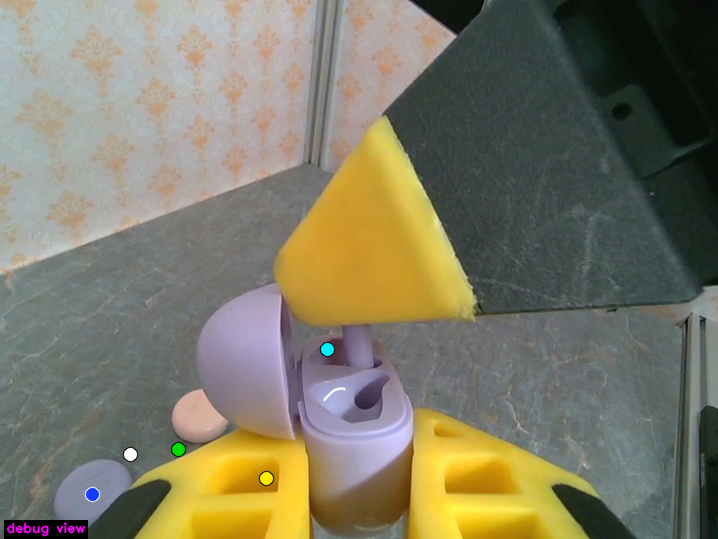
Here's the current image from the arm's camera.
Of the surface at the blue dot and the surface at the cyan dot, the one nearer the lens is the surface at the cyan dot.
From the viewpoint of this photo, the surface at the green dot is 37.0 cm away.
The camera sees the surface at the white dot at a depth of 36.1 cm.
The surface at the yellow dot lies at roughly 6.9 cm from the camera.
